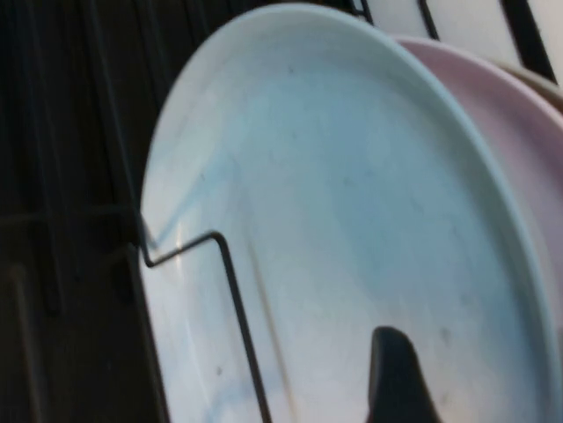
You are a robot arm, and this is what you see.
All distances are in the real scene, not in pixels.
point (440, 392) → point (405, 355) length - 5.4 cm.
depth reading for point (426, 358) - 14.7 cm.
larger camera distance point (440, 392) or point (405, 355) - Point (440, 392).
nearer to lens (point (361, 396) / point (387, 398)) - Point (387, 398).
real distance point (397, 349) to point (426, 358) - 5.1 cm.
